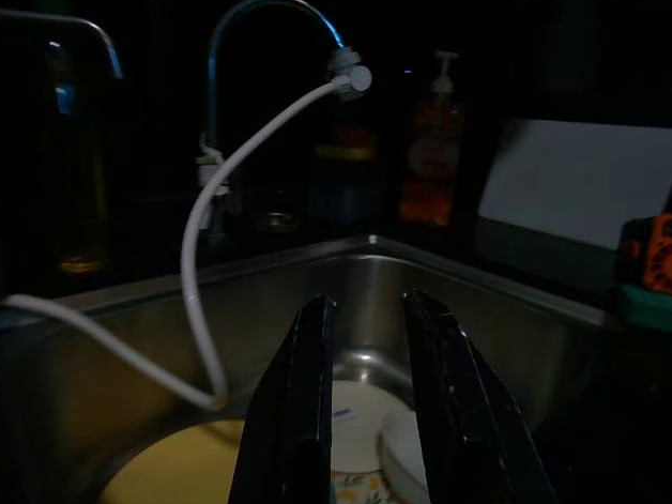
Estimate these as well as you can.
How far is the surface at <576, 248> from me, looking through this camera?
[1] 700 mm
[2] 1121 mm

[1]

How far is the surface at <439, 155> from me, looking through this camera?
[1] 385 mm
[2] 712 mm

[2]

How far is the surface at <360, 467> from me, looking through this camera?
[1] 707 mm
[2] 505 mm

[2]

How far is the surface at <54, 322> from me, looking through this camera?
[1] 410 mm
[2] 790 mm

[1]

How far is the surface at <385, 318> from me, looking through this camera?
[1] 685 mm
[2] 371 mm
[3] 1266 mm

[1]

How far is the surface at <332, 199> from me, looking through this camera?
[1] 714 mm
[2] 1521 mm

[1]

